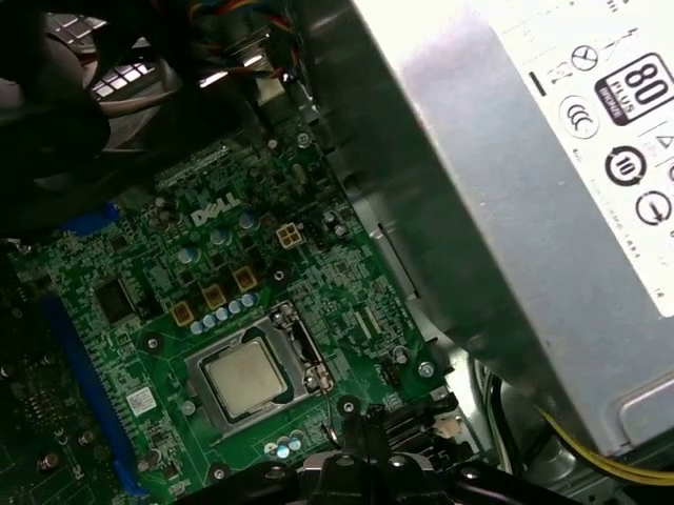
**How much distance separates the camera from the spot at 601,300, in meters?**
The range from the camera to the spot at 601,300 is 0.07 m.

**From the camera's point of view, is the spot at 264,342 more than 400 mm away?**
nope

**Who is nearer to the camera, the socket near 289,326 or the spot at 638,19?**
Between the socket near 289,326 and the spot at 638,19, the one that comes first in depth is the spot at 638,19.

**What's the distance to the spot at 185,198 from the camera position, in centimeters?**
The estimated depth of the spot at 185,198 from the camera is 22 cm.

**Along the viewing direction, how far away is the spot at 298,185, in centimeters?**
The estimated depth of the spot at 298,185 from the camera is 22 cm.

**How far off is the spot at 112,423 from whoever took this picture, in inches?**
From the viewpoint of this photo, the spot at 112,423 is 8 in away.

